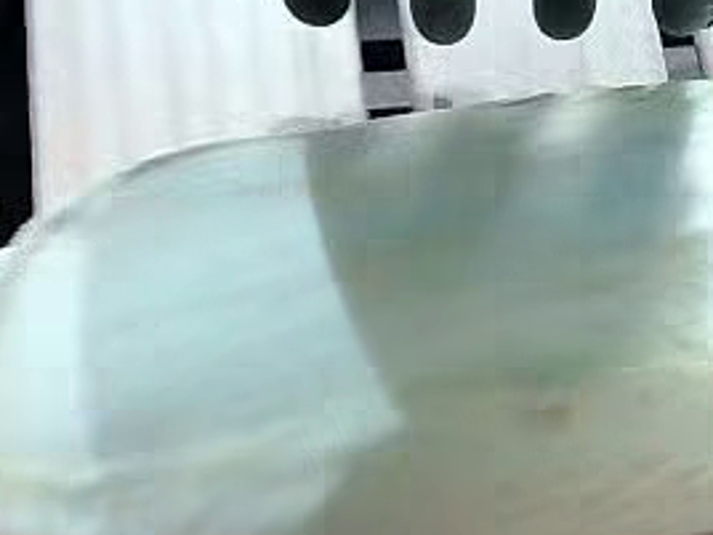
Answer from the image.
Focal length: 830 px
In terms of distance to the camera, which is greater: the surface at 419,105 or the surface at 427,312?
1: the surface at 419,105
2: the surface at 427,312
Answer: 1
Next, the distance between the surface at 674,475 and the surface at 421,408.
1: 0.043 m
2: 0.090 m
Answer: 1
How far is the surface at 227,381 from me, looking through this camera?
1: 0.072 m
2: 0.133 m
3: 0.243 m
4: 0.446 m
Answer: 2
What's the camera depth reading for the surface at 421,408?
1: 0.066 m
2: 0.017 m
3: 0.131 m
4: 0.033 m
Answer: 3
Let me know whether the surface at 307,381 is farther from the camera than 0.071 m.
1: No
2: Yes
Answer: 2
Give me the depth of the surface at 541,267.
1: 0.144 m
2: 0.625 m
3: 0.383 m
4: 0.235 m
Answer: 1
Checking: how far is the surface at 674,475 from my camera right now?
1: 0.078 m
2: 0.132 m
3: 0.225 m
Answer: 2
